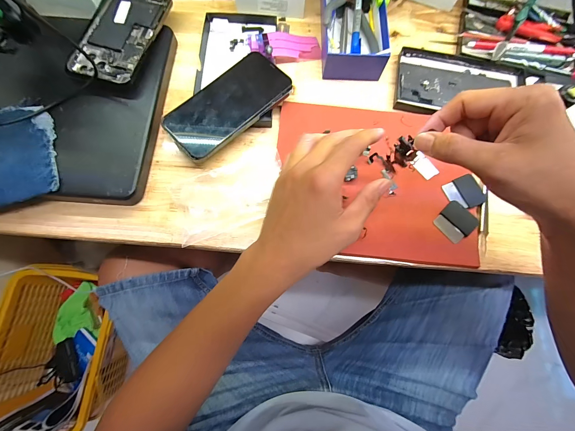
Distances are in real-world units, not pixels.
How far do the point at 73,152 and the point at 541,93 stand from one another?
439 millimetres

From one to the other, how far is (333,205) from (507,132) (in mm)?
136

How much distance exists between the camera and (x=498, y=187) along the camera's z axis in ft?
0.629

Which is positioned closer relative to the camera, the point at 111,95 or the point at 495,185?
the point at 495,185

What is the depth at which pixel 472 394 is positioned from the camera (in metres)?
0.406

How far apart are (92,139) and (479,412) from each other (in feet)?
4.133

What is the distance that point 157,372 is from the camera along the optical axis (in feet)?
0.728

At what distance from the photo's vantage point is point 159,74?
332mm

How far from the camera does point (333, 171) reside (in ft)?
0.641

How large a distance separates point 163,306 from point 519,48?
2.141 feet

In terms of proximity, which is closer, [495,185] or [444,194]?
[495,185]

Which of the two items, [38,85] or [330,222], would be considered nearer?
[330,222]

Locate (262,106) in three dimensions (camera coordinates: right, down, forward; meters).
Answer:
(-0.031, -0.134, 0.318)

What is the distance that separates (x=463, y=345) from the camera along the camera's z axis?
40.6cm

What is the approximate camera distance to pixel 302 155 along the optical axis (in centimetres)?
22.3

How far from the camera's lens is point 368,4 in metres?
0.380

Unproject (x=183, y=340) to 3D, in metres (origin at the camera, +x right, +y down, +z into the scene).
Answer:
(-0.092, 0.110, 0.228)

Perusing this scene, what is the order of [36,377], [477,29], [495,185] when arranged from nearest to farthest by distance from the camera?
[495,185], [477,29], [36,377]

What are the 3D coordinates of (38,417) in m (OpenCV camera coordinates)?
(-0.571, 0.465, 0.594)

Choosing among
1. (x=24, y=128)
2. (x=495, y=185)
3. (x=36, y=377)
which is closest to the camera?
(x=495, y=185)

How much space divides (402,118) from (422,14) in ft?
0.643

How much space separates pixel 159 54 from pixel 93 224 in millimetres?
231

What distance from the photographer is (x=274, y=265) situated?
207 mm
